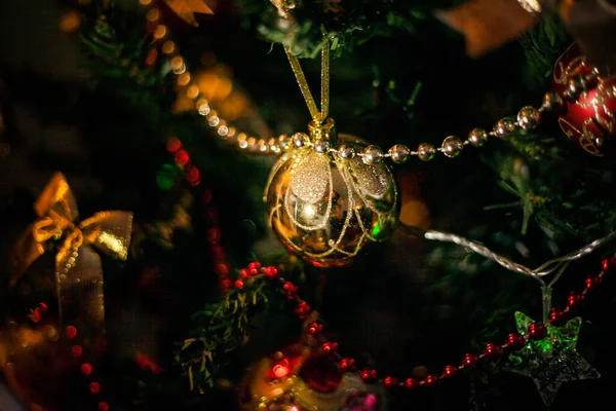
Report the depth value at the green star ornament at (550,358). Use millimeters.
451 millimeters
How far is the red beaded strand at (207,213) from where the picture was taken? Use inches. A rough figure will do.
19 inches
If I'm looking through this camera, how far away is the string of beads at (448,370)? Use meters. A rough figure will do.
0.46 meters
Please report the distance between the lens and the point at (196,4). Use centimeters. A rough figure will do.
44 centimeters
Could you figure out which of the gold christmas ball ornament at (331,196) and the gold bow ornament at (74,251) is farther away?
The gold bow ornament
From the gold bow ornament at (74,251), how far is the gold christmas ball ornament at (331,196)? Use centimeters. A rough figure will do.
15 centimeters
